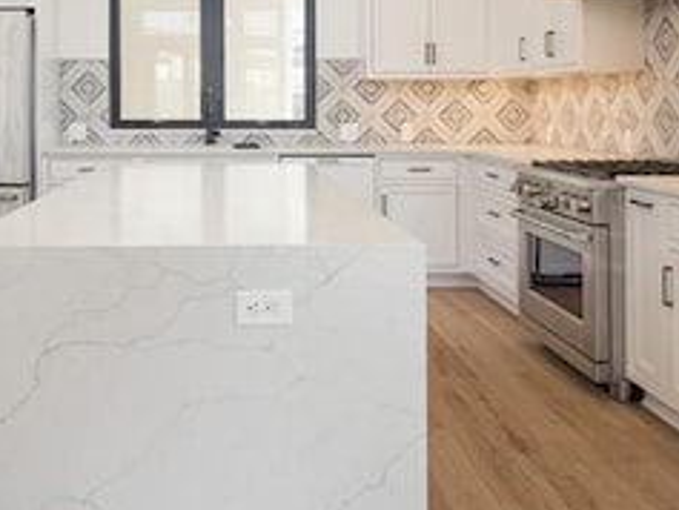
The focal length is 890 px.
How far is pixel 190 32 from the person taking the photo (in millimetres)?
5964

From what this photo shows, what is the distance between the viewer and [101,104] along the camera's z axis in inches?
233

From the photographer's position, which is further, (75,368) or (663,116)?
(663,116)

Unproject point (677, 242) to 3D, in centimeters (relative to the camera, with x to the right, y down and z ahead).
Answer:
(116, -6, 322)

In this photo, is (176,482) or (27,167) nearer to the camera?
(176,482)

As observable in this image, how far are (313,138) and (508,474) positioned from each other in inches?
138

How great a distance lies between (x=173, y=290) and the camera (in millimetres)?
1767

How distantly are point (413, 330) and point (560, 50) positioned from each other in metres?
3.42

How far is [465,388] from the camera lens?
379cm

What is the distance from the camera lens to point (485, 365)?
4123 millimetres

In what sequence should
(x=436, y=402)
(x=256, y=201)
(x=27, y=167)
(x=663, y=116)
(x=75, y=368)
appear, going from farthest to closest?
1. (x=27, y=167)
2. (x=663, y=116)
3. (x=436, y=402)
4. (x=256, y=201)
5. (x=75, y=368)

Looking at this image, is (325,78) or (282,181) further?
(325,78)

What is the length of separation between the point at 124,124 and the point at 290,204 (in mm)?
3991

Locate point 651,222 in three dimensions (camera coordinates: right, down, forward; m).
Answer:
(1.13, -0.14, 3.38)

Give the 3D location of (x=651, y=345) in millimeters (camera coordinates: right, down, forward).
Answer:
(1138, 309, 3482)

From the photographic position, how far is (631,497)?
112 inches

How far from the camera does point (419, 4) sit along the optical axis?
225 inches

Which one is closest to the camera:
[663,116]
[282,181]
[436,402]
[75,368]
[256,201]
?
[75,368]

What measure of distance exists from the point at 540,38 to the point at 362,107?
145cm

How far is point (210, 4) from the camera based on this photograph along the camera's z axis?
592 cm

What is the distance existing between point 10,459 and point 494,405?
2.19m

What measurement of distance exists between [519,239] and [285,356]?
2.86 metres

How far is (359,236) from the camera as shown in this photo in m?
1.86
